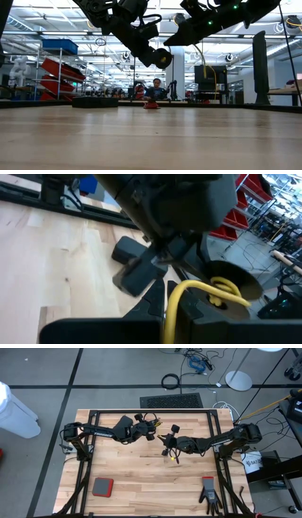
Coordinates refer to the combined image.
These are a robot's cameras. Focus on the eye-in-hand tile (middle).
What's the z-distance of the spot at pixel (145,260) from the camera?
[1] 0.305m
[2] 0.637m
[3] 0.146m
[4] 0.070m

[3] 0.146m

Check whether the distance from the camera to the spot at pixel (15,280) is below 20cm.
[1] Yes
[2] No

[2] No

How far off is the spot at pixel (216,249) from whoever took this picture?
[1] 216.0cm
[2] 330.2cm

[2] 330.2cm

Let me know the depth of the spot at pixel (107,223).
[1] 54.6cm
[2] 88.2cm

[1] 54.6cm

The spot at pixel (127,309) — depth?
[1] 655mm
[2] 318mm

[2] 318mm

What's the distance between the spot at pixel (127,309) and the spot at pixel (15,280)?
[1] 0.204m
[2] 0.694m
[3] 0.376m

[1] 0.204m

